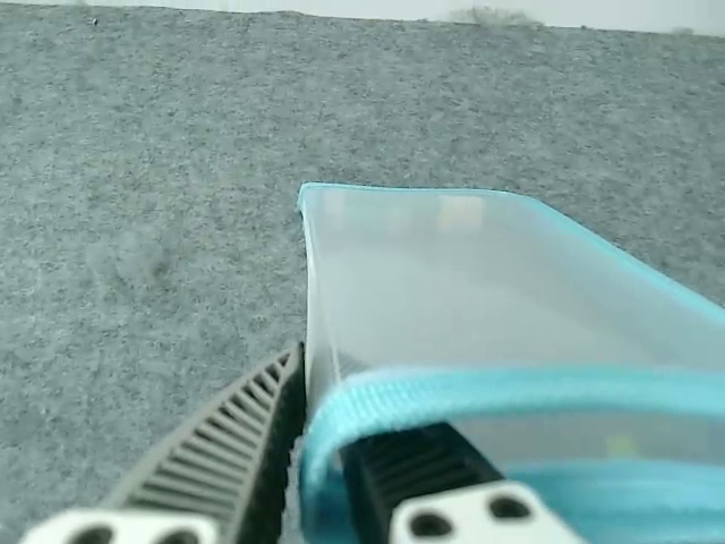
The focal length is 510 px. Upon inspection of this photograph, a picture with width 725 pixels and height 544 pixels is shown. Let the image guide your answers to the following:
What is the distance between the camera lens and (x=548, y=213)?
0.285 m

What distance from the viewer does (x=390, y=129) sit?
33.1 centimetres

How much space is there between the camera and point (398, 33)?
39.0cm

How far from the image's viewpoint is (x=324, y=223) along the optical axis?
264 millimetres

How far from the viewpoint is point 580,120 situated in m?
0.339

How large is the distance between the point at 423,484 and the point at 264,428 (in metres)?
0.031

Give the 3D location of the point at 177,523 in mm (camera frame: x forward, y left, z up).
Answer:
(72, 26, -35)

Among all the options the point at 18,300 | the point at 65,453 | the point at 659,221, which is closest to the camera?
the point at 65,453

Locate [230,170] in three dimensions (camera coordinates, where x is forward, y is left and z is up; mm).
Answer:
(307, 78, 62)

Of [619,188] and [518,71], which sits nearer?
[619,188]

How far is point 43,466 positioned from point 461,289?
0.638ft

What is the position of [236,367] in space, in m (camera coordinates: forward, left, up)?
(0.237, 0.057, -0.043)

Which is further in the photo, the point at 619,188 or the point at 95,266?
the point at 619,188

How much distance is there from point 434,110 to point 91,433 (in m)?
0.271

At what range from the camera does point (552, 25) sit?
400mm

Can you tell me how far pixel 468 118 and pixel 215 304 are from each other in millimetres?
203

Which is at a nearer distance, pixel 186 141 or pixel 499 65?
pixel 186 141

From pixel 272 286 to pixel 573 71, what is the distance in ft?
0.887

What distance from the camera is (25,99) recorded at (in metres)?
0.340

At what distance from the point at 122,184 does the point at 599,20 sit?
366 millimetres

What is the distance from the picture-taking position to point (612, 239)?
0.931 feet

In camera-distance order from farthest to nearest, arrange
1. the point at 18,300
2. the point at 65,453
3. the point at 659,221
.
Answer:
1. the point at 659,221
2. the point at 18,300
3. the point at 65,453

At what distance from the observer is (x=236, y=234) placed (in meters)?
0.281
